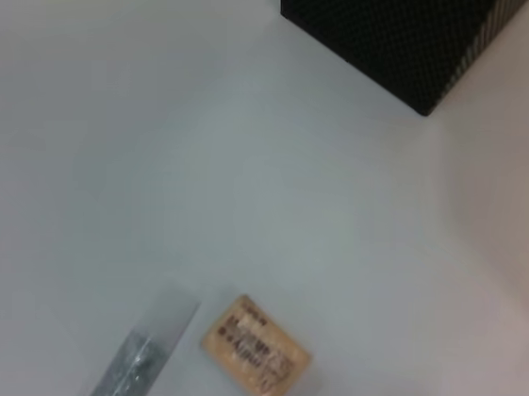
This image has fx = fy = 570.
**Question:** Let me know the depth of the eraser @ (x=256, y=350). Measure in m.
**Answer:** Around 0.186 m

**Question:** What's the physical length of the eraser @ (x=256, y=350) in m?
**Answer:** Around 0.032 m

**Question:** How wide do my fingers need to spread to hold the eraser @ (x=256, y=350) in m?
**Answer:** Around 0.022 m

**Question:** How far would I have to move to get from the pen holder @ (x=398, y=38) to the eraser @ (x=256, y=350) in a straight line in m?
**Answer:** Around 0.112 m

